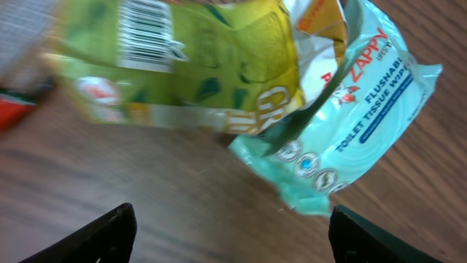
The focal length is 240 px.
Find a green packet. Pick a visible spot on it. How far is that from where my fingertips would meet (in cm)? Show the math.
Where the fingertips would meet: pixel (230, 217), depth: about 9.5 cm
Green packet: pixel (359, 123), depth: about 12.1 cm
Forward = object depth - fingertip depth = 12.1 - 9.5 = 2.6 cm
Right of the fingertips: about 6.6 cm
Down from the fingertips: about -3.9 cm
Distance = sqrt(forward^2 + right^2 + down^2) = sqrt(2.6^2 + 6.6^2 + (-3.9)^2) = 8.1 cm
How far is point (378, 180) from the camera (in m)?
0.167
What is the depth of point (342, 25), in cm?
10.2
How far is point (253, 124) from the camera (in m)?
0.115
